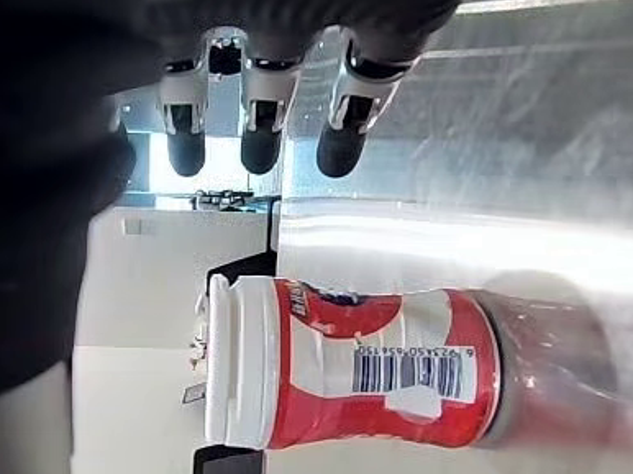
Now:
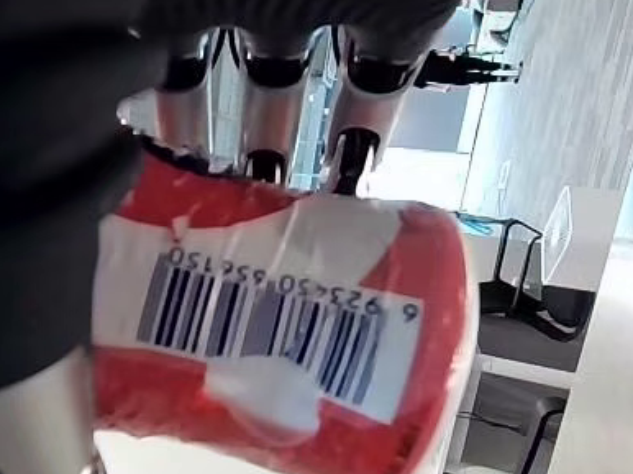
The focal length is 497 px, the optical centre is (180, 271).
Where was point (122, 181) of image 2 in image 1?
on the gripper
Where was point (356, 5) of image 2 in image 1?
on the gripper
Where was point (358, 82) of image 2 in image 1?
on the gripper
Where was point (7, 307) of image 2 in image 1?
on the gripper
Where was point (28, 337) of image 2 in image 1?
on the gripper
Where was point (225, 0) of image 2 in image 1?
on the gripper
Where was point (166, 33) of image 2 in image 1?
on the gripper
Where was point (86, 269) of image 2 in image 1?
on the gripper
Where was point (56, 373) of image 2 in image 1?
on the gripper
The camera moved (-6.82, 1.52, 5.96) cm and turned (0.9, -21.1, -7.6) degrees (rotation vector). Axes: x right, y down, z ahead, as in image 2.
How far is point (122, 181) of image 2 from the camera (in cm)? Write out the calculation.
In image 1: it moves with the camera, so can't triangulate
Estimated depth ≈ 6.1 cm
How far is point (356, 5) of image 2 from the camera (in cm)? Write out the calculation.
In image 1: it moves with the camera, so can't triangulate
Estimated depth ≈ 7.9 cm
